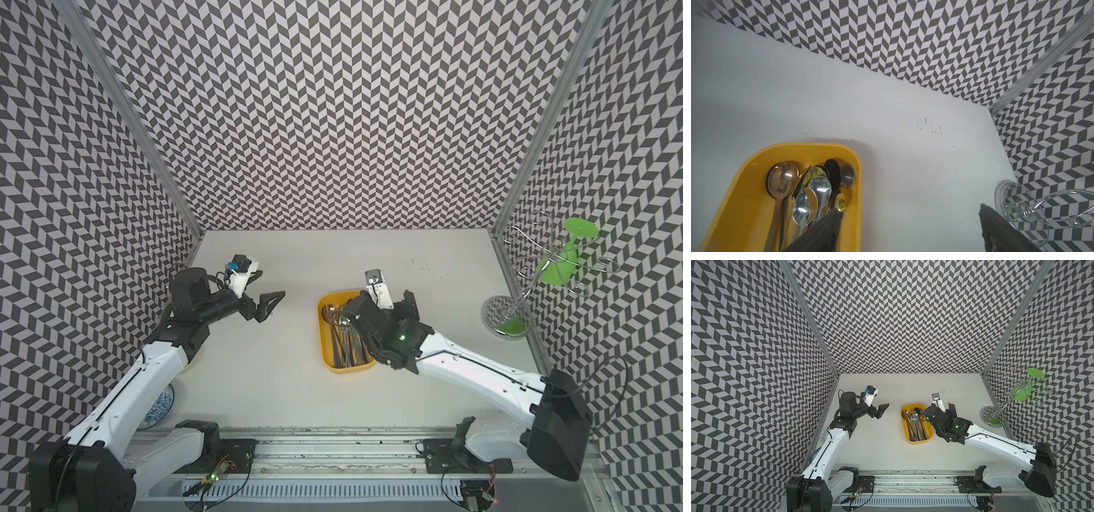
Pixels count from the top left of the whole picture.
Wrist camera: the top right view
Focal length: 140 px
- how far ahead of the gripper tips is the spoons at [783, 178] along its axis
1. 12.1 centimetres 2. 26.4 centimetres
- 1
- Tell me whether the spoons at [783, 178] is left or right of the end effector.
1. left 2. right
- 1
